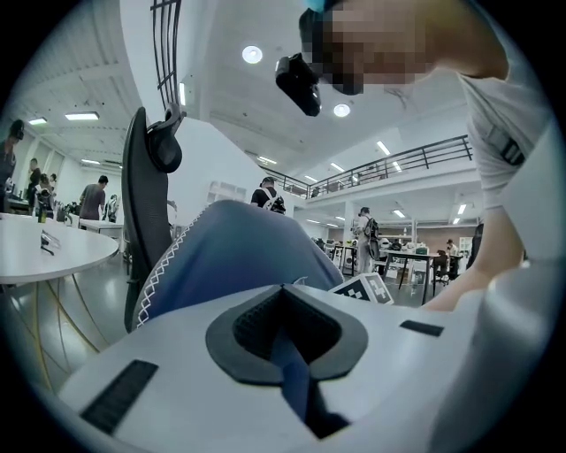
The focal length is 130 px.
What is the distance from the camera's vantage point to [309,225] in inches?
308.71

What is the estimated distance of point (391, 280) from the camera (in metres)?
2.335

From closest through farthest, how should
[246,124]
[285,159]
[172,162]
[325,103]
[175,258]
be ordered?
[175,258]
[172,162]
[325,103]
[246,124]
[285,159]

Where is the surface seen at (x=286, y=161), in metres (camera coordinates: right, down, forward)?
(0.263, -3.603, 7.552)

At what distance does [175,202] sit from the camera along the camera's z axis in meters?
2.441

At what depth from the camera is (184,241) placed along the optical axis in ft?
0.450

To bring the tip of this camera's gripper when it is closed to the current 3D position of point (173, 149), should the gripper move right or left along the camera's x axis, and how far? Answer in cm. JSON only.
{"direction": "left", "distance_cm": 45.5}

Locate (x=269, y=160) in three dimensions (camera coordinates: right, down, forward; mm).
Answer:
(-756, -3735, 7692)

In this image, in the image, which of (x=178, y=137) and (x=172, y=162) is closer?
(x=172, y=162)

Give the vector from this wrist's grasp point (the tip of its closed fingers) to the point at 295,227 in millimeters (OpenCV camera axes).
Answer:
(27, -38, 218)

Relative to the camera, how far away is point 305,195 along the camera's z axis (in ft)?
21.305

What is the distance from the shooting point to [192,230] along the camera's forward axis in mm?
155

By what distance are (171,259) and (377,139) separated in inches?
269.84

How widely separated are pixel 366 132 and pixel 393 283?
5305mm

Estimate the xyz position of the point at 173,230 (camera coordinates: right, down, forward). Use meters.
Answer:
(-1.972, 0.163, 2.044)

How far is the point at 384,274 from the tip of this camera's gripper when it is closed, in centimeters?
188.5

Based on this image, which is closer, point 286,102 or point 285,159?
point 286,102

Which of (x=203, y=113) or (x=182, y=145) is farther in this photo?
(x=203, y=113)

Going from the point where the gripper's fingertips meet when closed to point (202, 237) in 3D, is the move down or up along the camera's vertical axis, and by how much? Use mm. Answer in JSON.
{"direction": "up", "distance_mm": 33}

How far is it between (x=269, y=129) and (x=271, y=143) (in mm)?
911

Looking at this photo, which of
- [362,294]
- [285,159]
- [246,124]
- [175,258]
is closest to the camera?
[175,258]

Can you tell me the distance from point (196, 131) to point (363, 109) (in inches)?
205.81

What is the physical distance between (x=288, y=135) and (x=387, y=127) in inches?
167.35

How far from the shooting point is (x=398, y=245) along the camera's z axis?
273.8 cm

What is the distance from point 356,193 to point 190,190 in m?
4.677

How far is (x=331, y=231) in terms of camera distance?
8.086 m

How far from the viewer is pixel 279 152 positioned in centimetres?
695.4
